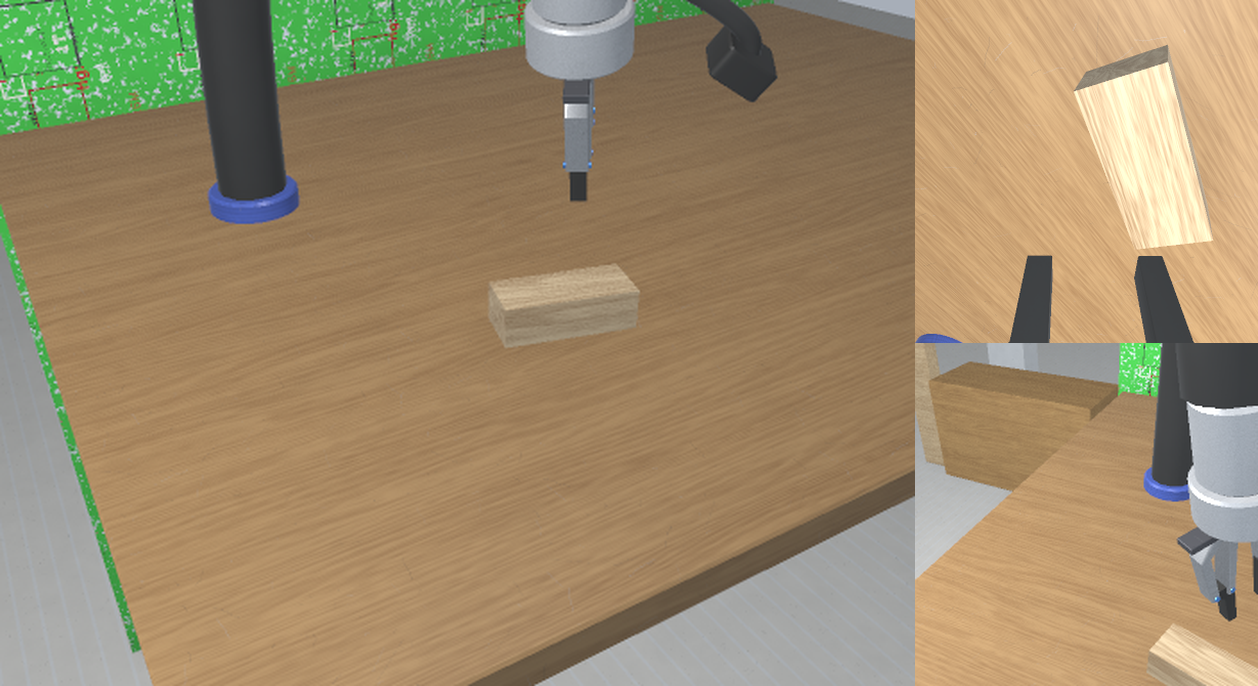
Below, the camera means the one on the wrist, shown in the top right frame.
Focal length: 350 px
[request] The block at (x=1147, y=148): less than 20 inches from camera? Return a boolean.
[reply] True
[request] From where this photo was taken, how far away is the point at (x=1108, y=324), in inches? Digits only.
[reply] 12.7
[request] What's the camera's distance to the point at (x=951, y=7), in inches? Digits only.
[reply] 7.7
[request] If I'm looking through this camera, how far away is the point at (x=968, y=141), in inches? Digits only.
[reply] 9.5
[request] I need to know: is the point at (x=1199, y=10) over 4.2 inches from the camera? Return a boolean.
[reply] True
[request] How far away does the point at (x=1101, y=154) sit from the point where this was shot, in inches? Digits only.
[reply] 7.4
